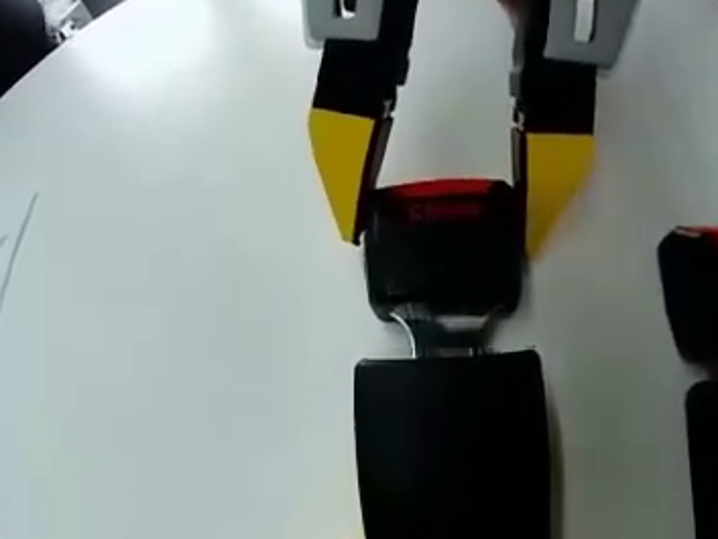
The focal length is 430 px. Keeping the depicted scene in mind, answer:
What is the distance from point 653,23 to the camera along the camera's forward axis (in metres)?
0.207

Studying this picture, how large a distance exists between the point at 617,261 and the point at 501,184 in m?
0.054

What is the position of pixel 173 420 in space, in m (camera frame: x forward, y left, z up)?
(0.155, 0.077, -0.056)

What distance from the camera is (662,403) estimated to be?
11.3 cm

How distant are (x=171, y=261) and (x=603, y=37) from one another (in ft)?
0.624

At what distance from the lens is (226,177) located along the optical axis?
204mm

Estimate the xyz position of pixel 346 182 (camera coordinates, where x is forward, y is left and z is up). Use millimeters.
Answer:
(139, 5, 28)

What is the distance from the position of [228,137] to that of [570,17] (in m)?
0.175

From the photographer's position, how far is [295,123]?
21.0 centimetres

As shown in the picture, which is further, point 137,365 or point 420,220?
point 137,365

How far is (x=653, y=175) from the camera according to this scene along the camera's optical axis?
15.3 centimetres

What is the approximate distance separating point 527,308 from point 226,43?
0.912 ft

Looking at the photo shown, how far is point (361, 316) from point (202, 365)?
0.221 ft

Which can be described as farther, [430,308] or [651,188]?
[651,188]

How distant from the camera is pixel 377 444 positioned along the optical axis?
0.339 ft

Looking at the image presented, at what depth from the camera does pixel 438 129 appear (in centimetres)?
18.7

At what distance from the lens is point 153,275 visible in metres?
0.190

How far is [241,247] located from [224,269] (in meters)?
0.012

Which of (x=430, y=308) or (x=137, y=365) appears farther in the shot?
(x=137, y=365)

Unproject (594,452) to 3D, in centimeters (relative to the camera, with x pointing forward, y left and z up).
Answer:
(11.3, -7.4, -5.7)

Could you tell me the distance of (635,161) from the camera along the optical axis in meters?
0.158
